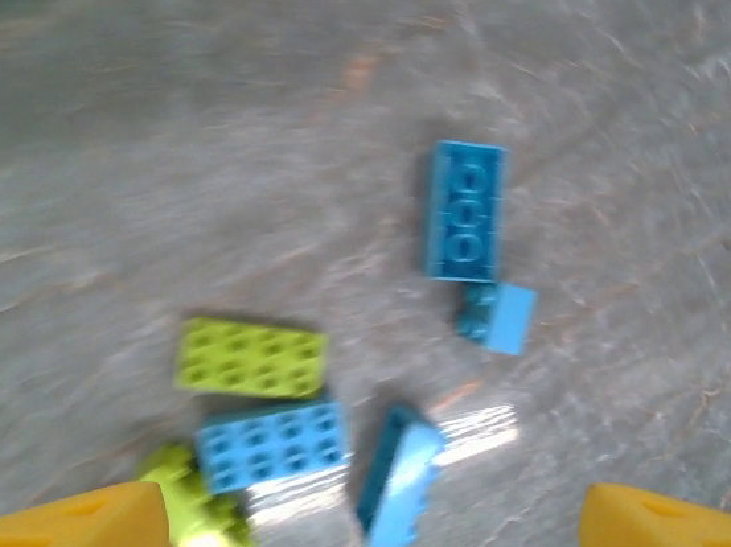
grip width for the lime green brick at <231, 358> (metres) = 0.03
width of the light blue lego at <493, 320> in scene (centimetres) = 3
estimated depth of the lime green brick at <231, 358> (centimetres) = 24
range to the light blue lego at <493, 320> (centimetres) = 24
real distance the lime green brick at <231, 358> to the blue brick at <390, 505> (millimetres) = 101
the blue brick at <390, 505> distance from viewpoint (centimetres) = 24
